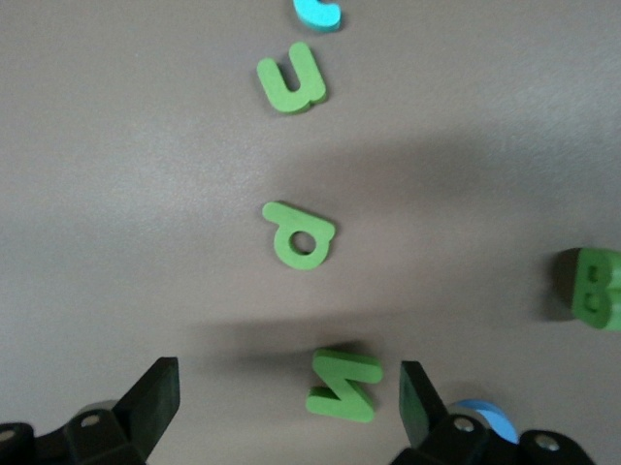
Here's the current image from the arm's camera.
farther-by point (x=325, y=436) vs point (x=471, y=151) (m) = 0.026
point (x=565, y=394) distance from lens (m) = 0.171
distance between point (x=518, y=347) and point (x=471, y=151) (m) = 0.091
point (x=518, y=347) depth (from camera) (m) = 0.169
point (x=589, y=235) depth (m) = 0.159
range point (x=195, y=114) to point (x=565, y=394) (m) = 0.209
